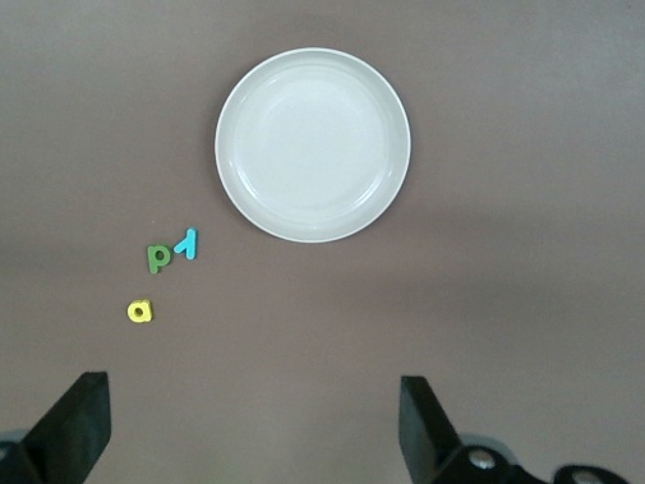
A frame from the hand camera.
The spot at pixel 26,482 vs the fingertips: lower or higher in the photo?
lower
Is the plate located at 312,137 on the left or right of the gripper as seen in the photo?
right
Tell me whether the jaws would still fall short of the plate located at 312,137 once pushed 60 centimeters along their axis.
no
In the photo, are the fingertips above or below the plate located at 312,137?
below
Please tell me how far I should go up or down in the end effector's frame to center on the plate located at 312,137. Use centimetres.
9.0 centimeters up
